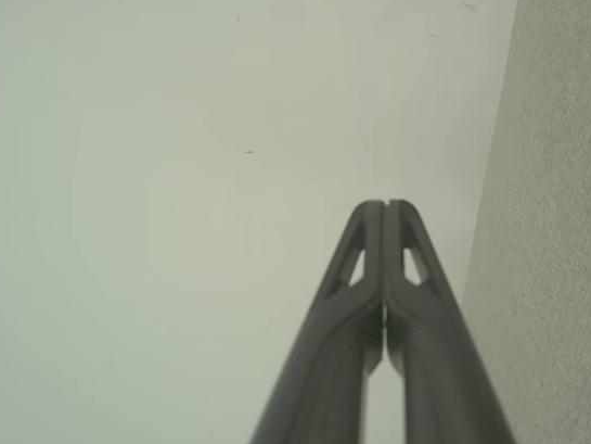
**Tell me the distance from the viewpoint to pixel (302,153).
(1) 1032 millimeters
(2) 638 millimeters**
2

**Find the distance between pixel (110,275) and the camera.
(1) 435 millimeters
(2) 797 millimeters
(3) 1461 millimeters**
2

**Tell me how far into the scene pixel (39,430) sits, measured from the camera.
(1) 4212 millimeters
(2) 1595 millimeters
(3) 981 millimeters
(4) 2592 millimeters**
3

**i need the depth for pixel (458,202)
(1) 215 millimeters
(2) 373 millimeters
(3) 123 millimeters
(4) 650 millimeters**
4

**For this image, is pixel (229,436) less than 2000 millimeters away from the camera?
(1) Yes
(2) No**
1

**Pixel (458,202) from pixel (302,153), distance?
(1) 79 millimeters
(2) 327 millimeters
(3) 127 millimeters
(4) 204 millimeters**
4

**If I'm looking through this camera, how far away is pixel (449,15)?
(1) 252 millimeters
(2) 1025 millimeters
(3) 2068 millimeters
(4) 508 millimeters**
4

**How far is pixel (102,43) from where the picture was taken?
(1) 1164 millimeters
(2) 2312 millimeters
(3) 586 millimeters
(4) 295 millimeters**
3

